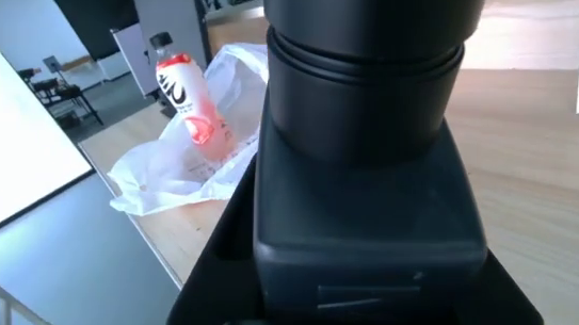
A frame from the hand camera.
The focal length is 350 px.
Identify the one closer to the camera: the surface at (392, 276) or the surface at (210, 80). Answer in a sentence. When the surface at (392, 276) and the surface at (210, 80) are compared by distance to the camera, the closer is the surface at (392, 276).
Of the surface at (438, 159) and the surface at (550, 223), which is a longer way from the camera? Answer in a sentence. In this photo, of the surface at (438, 159) and the surface at (550, 223), the more distant one is the surface at (550, 223).
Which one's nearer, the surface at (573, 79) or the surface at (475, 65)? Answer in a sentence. Looking at the surface at (573, 79) and the surface at (475, 65), the camera sits closer to the surface at (573, 79).
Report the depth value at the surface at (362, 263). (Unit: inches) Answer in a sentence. From the lens, the surface at (362, 263) is about 2.3 inches away.
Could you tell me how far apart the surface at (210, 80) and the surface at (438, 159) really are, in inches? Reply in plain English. Straight-line distance, the surface at (210, 80) to the surface at (438, 159): 22.6 inches.
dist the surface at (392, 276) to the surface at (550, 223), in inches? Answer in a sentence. The real-world distance between the surface at (392, 276) and the surface at (550, 223) is approximately 10.7 inches.
